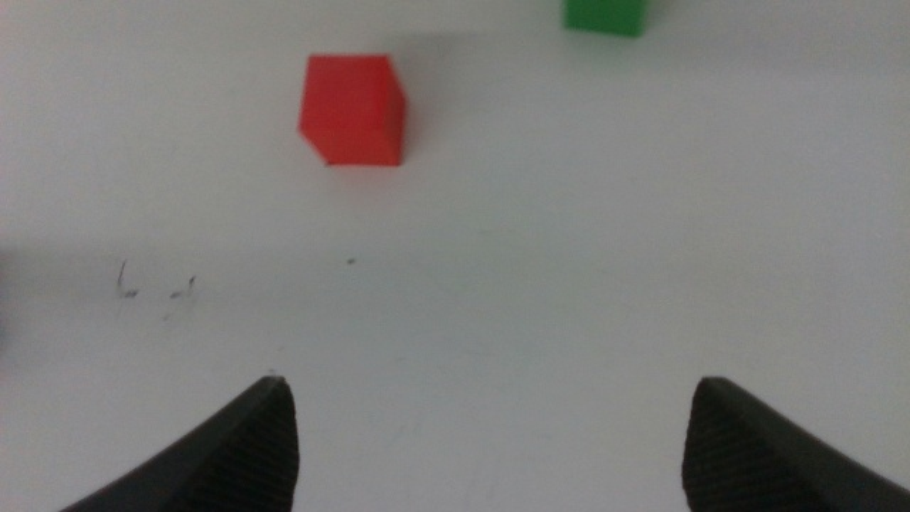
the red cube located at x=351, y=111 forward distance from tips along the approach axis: 11 inches
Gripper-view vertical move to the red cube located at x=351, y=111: up
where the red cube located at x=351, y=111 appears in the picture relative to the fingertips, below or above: above
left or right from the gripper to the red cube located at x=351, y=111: left
